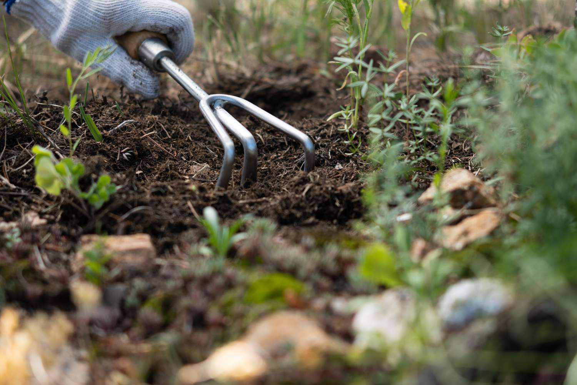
Q: How far from the camera would you say the small green plant seen at column 75, row 96 is? Answer in inches. No need to be exact.
A: I'd estimate 26 inches.
Q: Measure the straight-line distance from the curved metal tine seen at column 272, row 122 to the small green plant seen at column 75, row 96. Answer in inches. No need to be exact.
A: Approximately 7 inches.
Q: Identify whichever of the curved metal tine seen at column 272, row 122 and the beige rock seen at column 291, row 335 lies farther from the camera.
A: The curved metal tine sits farther back.
Q: Determine the length of the small green plant seen at column 75, row 96. Answer in inches. No need to be exact.
A: It measures roughly 4 inches.
